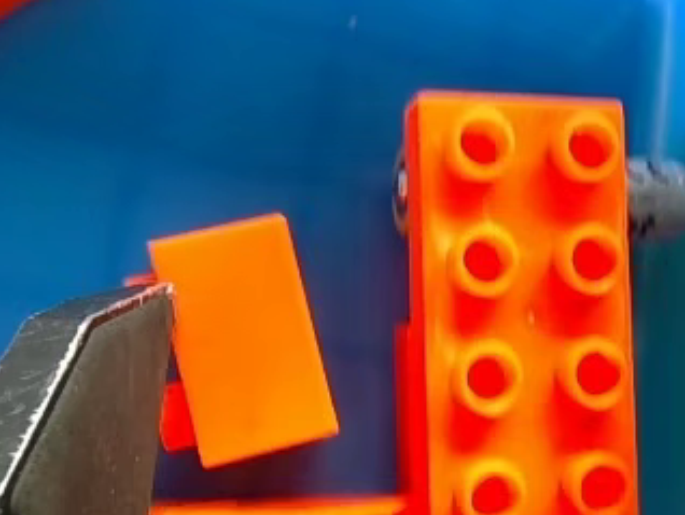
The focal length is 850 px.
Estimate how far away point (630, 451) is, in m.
0.127
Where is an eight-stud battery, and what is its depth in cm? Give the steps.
Position in the image: (524, 343)
Edge pixels: (407, 326), (631, 321)
Apparent span = √((631 - 407)² + (326 - 321)²) = 224 px
Physical span ≈ 3.4 cm
Depth = focal length × physical span / apparent span = 850 × 3.4 / 224 = 12.9 cm
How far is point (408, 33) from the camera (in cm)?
15.8
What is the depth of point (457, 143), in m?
0.126
